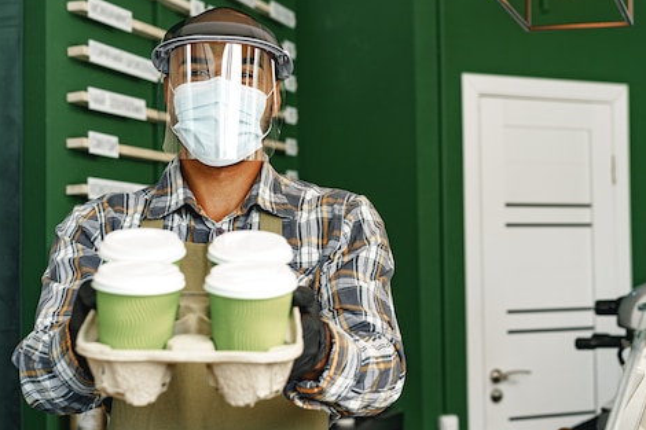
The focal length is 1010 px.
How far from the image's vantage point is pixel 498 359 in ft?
14.3

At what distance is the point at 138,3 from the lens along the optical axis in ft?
11.0

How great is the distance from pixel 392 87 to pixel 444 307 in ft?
3.13

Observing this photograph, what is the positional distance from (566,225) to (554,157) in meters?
0.31

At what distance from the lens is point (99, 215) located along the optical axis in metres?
1.70

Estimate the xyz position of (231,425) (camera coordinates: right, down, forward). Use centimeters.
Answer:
(-15, 34, 165)

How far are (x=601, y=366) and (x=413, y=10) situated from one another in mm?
1786

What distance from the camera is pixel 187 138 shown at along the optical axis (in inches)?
62.3

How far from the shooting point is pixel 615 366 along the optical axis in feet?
14.9

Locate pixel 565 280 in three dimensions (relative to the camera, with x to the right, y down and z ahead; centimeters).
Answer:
(108, 29, 448)

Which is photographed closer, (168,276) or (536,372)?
(168,276)

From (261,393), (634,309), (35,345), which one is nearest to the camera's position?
(261,393)

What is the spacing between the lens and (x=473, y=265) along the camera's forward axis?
14.2ft

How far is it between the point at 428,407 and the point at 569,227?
3.44 feet

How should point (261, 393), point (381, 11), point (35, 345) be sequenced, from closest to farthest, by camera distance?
point (261, 393) < point (35, 345) < point (381, 11)

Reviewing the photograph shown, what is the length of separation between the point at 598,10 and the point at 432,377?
1.84 meters

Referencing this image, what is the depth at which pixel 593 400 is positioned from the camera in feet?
14.7

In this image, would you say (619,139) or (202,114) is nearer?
(202,114)

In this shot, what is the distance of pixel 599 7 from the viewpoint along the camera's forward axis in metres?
4.60

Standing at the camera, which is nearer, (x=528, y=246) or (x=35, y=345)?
(x=35, y=345)

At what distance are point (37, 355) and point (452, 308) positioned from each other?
2.97 m

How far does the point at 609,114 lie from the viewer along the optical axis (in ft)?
15.1

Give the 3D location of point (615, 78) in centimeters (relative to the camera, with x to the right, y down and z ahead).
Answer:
(134, -63, 465)
